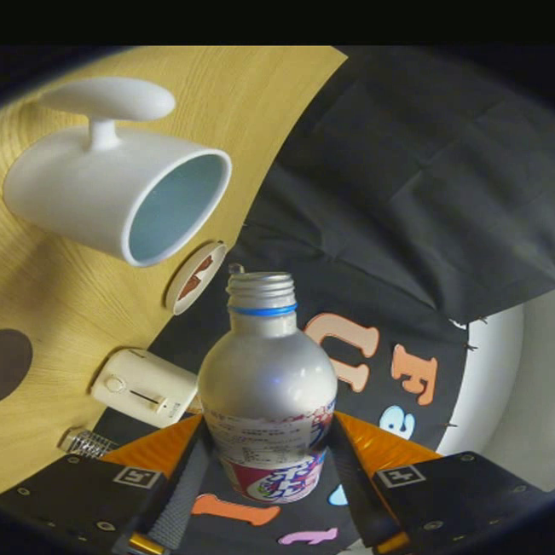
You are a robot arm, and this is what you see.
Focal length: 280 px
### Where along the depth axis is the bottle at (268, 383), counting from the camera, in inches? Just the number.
4.0

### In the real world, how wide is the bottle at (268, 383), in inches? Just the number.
2.4

